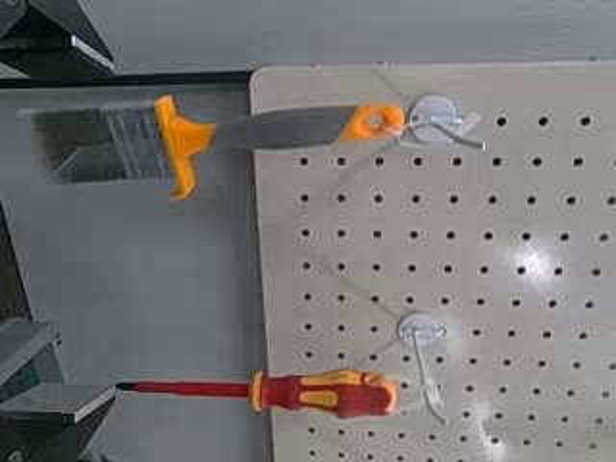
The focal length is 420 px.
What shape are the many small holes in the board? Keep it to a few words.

Small and round

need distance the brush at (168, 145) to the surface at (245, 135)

4.7 cm

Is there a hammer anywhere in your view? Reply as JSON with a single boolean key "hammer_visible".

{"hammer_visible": false}

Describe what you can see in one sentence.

A brush with an orange and grey handle and a red and yellow screwdriver hang from hooks on a pale perforated board, with parts of my gripper showing at the left edge.

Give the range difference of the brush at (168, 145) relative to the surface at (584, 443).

-12.0 cm

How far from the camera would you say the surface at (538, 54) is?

30.3 cm

